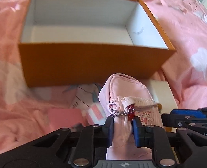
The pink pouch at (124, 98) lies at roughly 147 millimeters from the camera.
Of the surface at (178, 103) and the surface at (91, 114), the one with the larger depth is the surface at (178, 103).
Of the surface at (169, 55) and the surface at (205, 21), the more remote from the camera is the surface at (205, 21).
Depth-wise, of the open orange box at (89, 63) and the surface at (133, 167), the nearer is the surface at (133, 167).
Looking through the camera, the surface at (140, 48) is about 230 millimeters away.
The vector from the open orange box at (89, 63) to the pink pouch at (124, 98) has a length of 103 millimeters.
